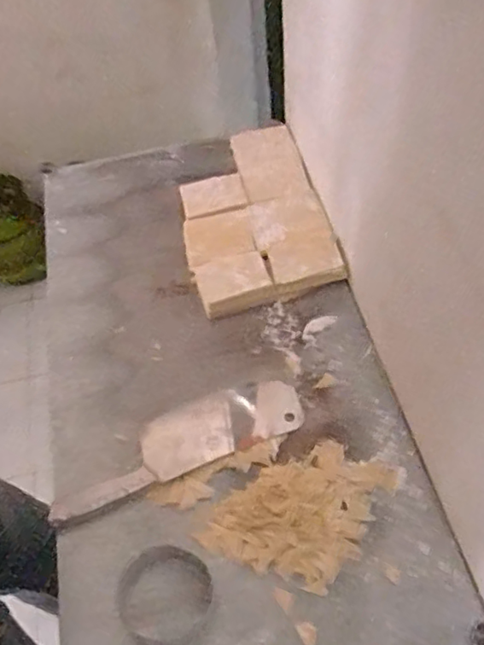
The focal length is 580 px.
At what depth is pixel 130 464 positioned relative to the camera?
61.5cm

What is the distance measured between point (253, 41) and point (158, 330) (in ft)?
3.466

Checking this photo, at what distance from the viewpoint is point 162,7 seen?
1.536 metres

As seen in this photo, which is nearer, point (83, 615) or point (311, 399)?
point (83, 615)

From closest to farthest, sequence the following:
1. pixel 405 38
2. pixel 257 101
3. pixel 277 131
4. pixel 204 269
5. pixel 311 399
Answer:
pixel 405 38 → pixel 311 399 → pixel 204 269 → pixel 277 131 → pixel 257 101

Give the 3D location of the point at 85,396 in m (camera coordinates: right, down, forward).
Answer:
(-0.180, 0.085, 0.670)

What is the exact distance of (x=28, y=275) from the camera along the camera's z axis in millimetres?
1739

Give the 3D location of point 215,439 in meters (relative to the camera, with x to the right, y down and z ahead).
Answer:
(-0.029, 0.128, 0.628)

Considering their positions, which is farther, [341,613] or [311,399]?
[311,399]

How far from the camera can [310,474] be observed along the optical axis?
0.600 metres

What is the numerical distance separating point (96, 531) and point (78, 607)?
6.9 cm

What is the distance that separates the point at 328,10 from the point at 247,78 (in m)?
0.956

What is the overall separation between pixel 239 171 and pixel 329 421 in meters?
0.416

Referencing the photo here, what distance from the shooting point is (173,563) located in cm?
55.2

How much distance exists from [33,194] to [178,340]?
3.812 ft

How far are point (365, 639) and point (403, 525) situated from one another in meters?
0.111

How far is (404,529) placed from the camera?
556mm

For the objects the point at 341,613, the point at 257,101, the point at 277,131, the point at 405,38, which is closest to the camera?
the point at 341,613

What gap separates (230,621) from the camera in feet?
1.704

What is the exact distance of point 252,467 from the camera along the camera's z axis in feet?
2.000

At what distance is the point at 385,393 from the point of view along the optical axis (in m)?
0.644

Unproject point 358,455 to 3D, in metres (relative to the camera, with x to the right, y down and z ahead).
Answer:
(0.123, 0.141, 0.608)
